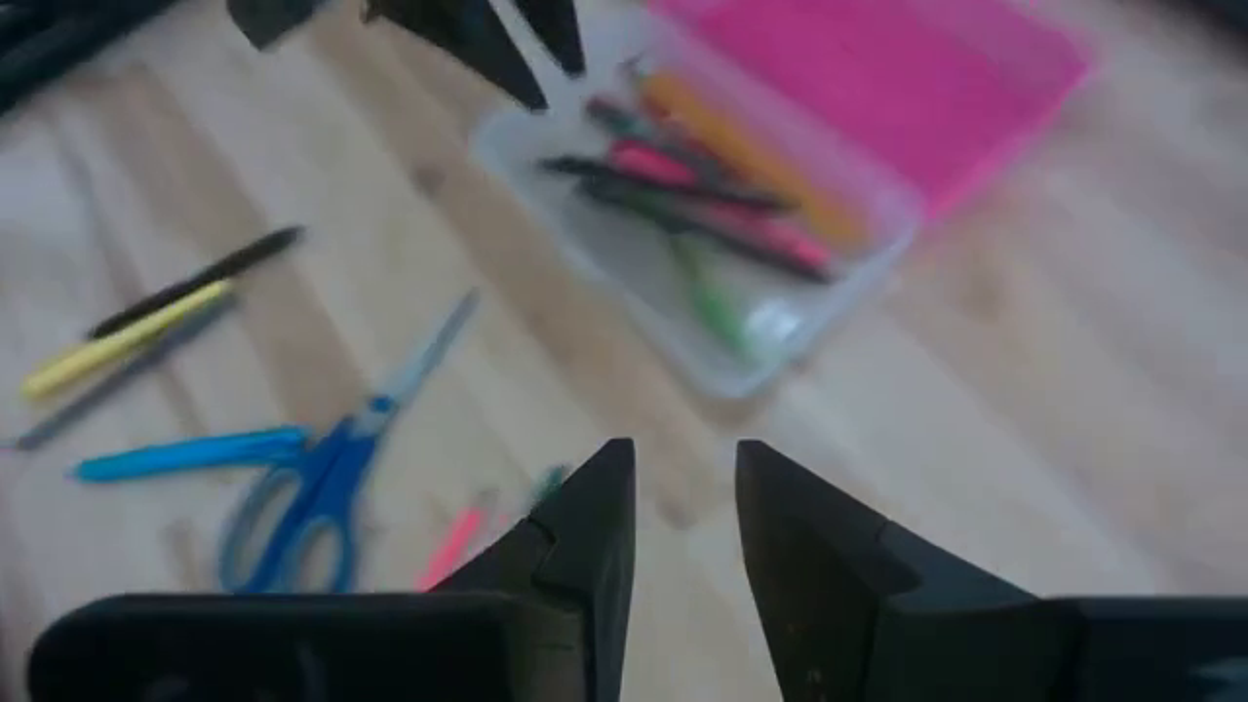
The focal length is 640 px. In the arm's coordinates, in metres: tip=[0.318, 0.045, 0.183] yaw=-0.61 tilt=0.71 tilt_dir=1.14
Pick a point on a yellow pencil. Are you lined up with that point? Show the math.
Yellow pencil: pixel (98, 351)
Spot straight below the gripper: (713, 535)
Error right in the picture ≈ -0.360 m
Error up in the picture ≈ 0.106 m
Picture right, in the arm's axes = (cos(yaw), sin(yaw)) = (cos(-0.61), sin(-0.61)) = (0.820, -0.573)
Picture up, in the arm's axes = (-sin(yaw), cos(yaw)) = (0.573, 0.820)
Move = error right × picture right + error up × picture up = -0.360 × (0.820, -0.573) + 0.106 × (0.573, 0.820) = (-0.234, 0.293) m
Target = tip + move = (0.318, 0.045) + (-0.234, 0.293) = (0.084, 0.338) m
Length of the move = √((-0.234)² + 0.293²) = 0.375 m
Lined up (within 0.02 m)? 0.375 ≥ 0.02, so no
